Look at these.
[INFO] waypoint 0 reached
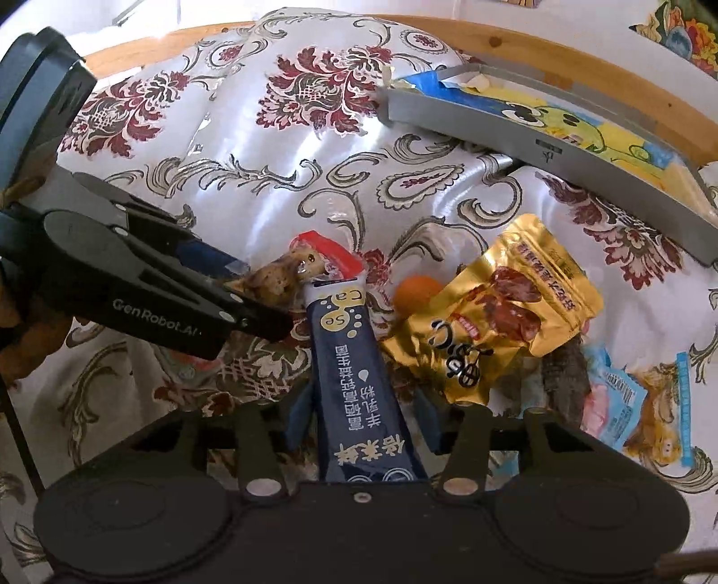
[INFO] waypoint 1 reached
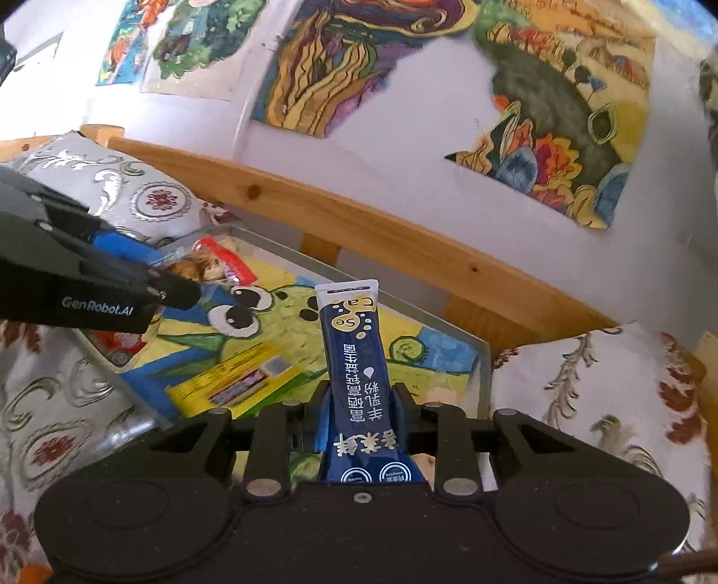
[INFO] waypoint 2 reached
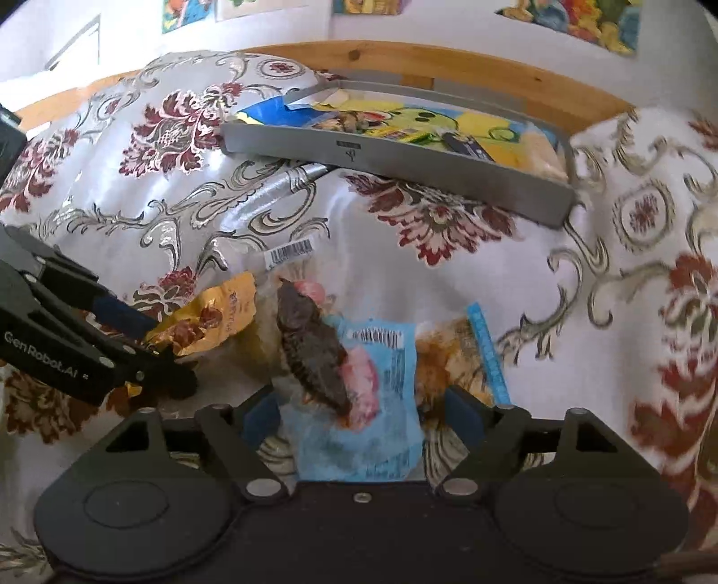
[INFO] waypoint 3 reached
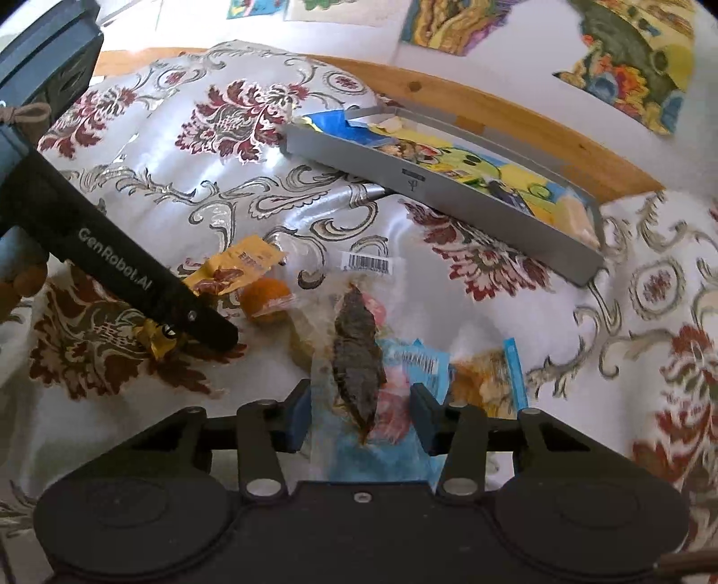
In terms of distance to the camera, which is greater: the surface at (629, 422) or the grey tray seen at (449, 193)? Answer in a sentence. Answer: I think the grey tray seen at (449, 193).
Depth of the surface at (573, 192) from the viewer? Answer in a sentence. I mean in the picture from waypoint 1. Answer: The depth is 35.5 centimetres.
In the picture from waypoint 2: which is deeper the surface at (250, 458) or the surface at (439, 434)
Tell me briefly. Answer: The surface at (439, 434).
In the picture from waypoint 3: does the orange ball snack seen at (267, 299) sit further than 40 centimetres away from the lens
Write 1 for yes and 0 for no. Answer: 0
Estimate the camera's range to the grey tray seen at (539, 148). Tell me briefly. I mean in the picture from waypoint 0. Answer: Depth: 23.0 centimetres.
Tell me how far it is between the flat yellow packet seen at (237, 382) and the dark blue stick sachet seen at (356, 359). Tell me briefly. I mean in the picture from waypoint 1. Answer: Estimated: 12.9 centimetres.
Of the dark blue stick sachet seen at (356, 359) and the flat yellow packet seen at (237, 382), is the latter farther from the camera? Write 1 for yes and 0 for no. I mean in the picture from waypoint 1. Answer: 1
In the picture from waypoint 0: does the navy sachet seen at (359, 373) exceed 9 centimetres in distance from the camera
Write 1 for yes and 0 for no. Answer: 1
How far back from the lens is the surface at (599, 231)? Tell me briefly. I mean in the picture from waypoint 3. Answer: Close to 27.2 centimetres.
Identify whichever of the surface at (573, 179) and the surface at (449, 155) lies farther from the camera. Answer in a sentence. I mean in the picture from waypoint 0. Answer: The surface at (449, 155) is the farther one.
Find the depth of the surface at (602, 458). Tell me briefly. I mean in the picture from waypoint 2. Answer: 5.6 centimetres or so.
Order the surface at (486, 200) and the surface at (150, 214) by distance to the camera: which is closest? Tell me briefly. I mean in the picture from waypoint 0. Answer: The surface at (150, 214), by the look of it.
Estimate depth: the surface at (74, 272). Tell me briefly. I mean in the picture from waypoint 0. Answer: Somewhere near 7.3 centimetres.
